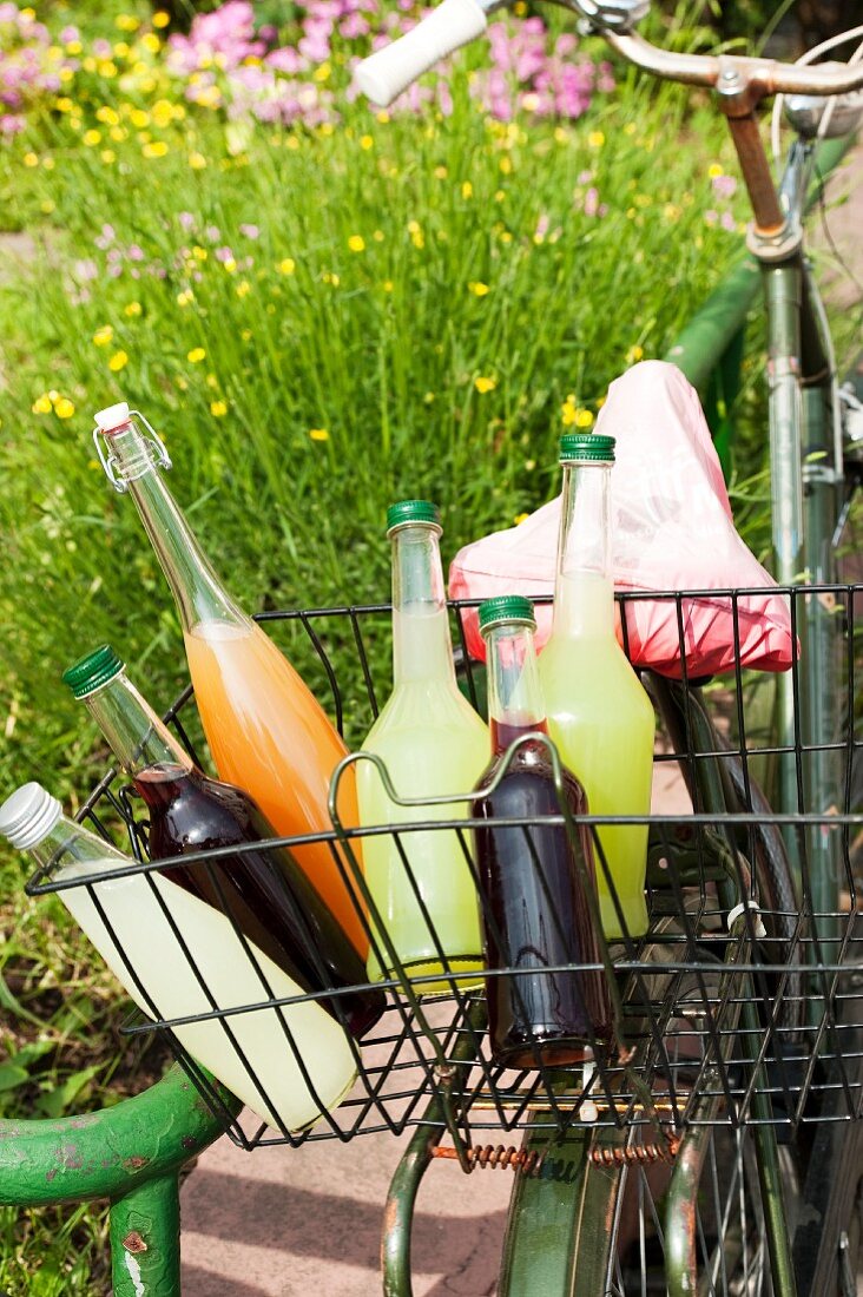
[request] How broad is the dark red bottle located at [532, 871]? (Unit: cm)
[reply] 5
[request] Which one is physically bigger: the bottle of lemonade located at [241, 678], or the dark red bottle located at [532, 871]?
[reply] bottle of lemonade
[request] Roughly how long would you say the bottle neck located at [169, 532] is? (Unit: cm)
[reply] 12
